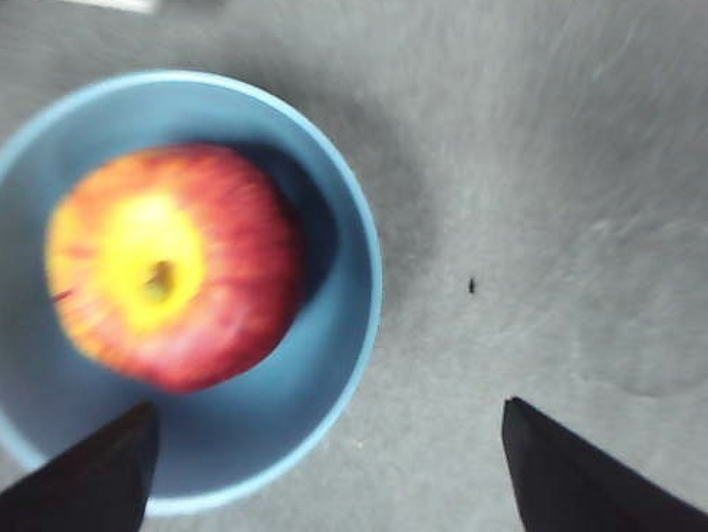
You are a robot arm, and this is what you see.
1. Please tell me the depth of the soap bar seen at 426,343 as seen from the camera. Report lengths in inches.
Can't see any soap bar.
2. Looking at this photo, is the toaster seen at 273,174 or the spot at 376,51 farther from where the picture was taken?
Not in the image.
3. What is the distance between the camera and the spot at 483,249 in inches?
9.1
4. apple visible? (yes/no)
Yes.
